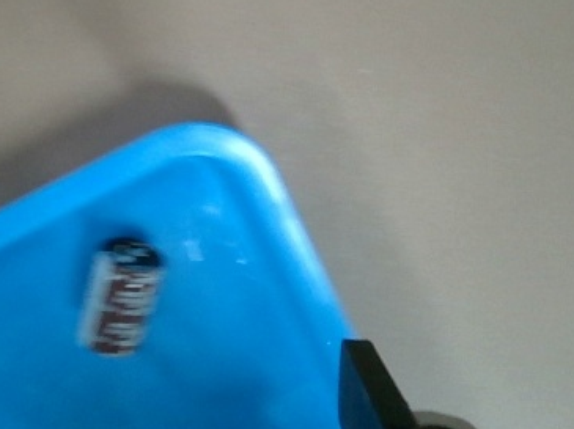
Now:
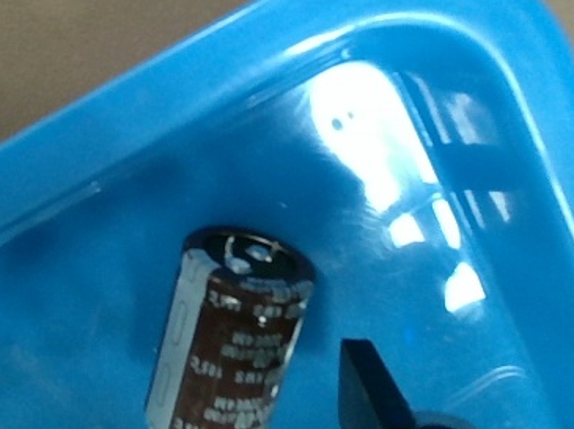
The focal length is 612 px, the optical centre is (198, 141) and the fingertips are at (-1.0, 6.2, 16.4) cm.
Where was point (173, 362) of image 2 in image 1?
[91, 307]
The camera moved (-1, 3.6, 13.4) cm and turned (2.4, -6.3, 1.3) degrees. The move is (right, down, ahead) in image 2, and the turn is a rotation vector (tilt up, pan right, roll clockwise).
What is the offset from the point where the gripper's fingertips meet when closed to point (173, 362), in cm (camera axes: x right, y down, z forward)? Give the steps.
Same point in image 1: (91, 307)
Lens distortion: small
Corrected for the turn = (91, 307) rotated by (-2.4, 6.3, -1.3) degrees = (162, 334)
Shift in y = 334 - 362 = -28 px
Pixels from centre = 334 - 141 = 193 px
Depth = (focal length · move down - pixels from centre · move ahead) / shift = (612 · 3.6 - 193 · 13.4) / (-28) = (2203.2 - 2586.2) / (-28) = -383 / (-28) = 13.7 cm
Right of the camera = (x - centre x) · depth / focal length = (173 - 198) · 13.7 / 612 = -0.6 cm
Down from the camera = (y - centre y) · depth / focal length = (362 - 141) · 13.7 / 612 = 4.9 cm
Offset = (right, down, depth) - fingertips = (-0.6, 4.9, 13.7) - (-1.0, 6.2, 16.4) = (0.4, -1.3, -2.7) cm
Between the fingers? maybe
